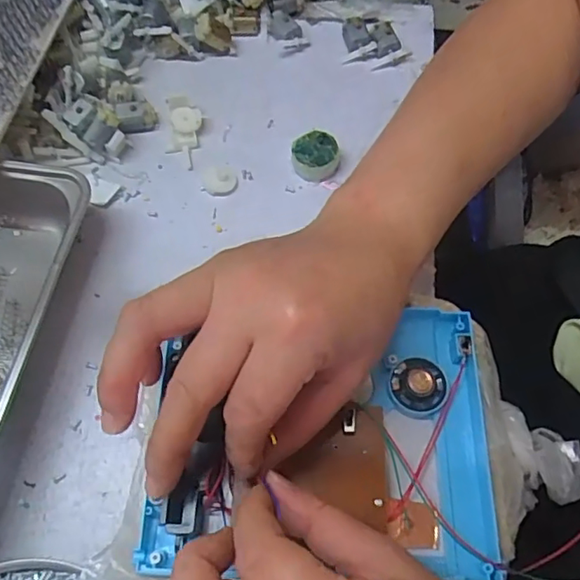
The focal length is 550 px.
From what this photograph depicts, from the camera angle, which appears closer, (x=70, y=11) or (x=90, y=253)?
(x=90, y=253)

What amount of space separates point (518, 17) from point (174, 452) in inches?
11.52

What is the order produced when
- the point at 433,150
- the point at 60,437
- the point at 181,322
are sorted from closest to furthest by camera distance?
the point at 181,322 → the point at 433,150 → the point at 60,437

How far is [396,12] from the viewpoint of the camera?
465 millimetres

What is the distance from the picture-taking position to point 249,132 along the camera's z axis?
1.345 ft

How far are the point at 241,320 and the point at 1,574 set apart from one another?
0.177 metres

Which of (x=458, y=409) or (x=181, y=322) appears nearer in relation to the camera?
(x=181, y=322)

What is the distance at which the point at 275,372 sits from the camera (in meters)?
0.200

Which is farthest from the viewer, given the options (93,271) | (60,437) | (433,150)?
(93,271)

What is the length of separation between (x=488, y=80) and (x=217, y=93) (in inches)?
8.49

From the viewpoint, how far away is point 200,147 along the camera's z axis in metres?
0.402

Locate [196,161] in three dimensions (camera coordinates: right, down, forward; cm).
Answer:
(-6.8, -9.2, 39.5)

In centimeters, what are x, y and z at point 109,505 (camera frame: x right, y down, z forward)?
(-9.7, 11.6, 29.1)

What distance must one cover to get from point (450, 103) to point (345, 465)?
0.188 metres

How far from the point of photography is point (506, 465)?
10.58 inches

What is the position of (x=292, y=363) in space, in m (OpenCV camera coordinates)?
(0.001, 0.027, 0.200)

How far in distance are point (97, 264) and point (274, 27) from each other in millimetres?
246

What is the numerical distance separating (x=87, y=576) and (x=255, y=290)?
15.9 centimetres

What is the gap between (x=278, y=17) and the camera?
0.450 meters

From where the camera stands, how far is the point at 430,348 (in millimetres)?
300

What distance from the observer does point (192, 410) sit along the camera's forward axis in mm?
207

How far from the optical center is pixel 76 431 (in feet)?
1.012
